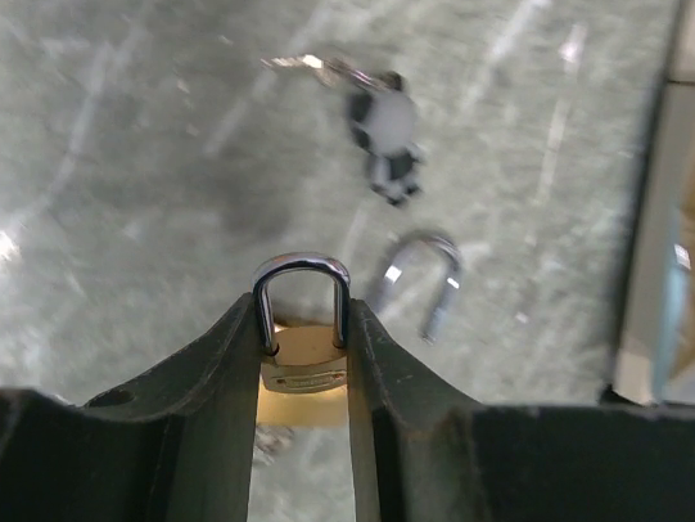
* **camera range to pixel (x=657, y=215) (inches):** 12.4
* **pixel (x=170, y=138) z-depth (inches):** 7.2
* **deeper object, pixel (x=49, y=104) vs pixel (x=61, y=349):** pixel (x=61, y=349)
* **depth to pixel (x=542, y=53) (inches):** 10.0
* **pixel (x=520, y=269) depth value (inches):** 12.2
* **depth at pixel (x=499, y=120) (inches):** 10.1
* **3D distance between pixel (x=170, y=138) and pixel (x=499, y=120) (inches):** 6.4
